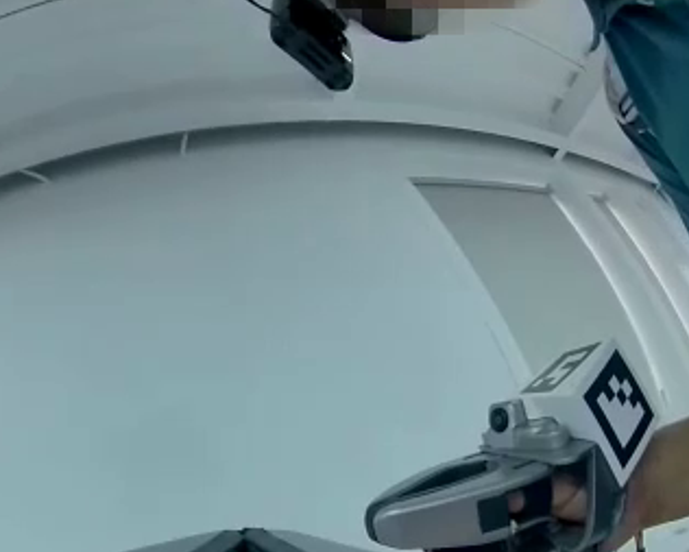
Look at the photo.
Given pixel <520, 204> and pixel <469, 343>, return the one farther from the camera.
pixel <520, 204>
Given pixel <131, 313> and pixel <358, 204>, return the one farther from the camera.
pixel <358, 204>
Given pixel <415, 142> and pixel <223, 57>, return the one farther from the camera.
pixel <415, 142>
